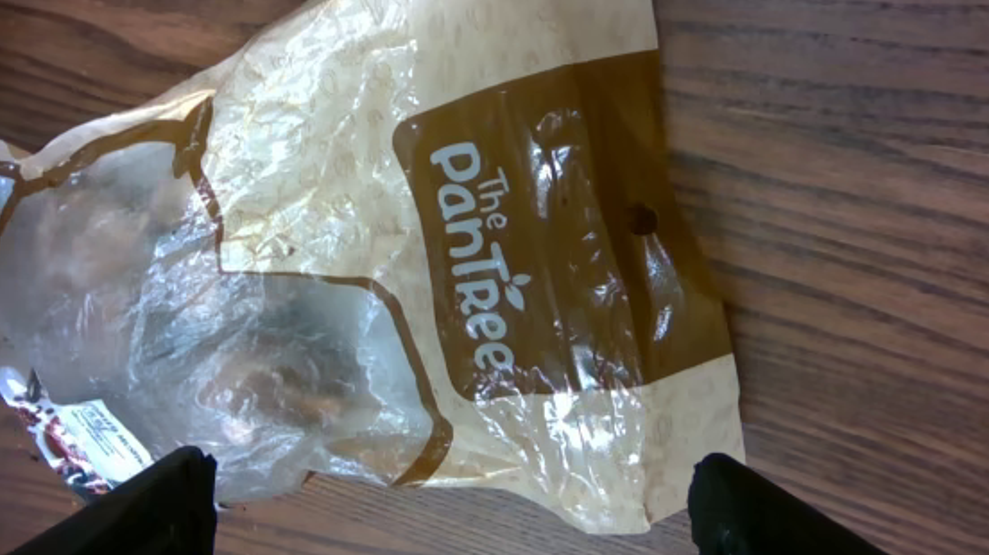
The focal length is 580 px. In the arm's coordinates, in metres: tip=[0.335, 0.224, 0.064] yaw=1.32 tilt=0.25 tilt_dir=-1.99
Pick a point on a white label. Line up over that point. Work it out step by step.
White label: pixel (111, 448)
Spot straight below the gripper: (515, 346)
Gap right in the picture ≈ -0.114 m
Gap up in the picture ≈ -0.044 m
Picture right, in the arm's axes = (cos(yaw), sin(yaw)) = (cos(1.32), sin(1.32)) = (0.248, 0.969)
Picture up, in the arm's axes = (-sin(yaw), cos(yaw)) = (-0.969, 0.248)
Move = gap right × picture right + gap up × picture up = -0.114 × (0.248, 0.969) + (-0.044) × (-0.969, 0.248) = (0.014, -0.121) m
Goal = tip + move = (0.335, 0.224) + (0.014, -0.121) = (0.349, 0.103) m
Distance to move = √(0.014² + (-0.121)²) = 0.122 m
Lined up to begin with (within 0.02 m)? 0.122 ≥ 0.02, so no
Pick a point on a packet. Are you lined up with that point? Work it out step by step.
Packet: pixel (339, 269)
Spot straight below the gripper: (515, 346)
Gap right in the picture ≈ -0.043 m
Gap up in the picture ≈ 0.015 m
Picture right, in the arm's axes = (cos(yaw), sin(yaw)) = (cos(1.32), sin(1.32)) = (0.248, 0.969)
Picture up, in the arm's axes = (-sin(yaw), cos(yaw)) = (-0.969, 0.248)
Move = gap right × picture right + gap up × picture up = -0.043 × (0.248, 0.969) + 0.015 × (-0.969, 0.248) = (-0.025, -0.038) m
Goal = tip + move = (0.335, 0.224) + (-0.025, -0.038) = (0.310, 0.186) m
Distance to move = √((-0.025)² + (-0.038)²) = 0.045 m
Lined up (within 0.02 m)? 0.045 ≥ 0.02, so no
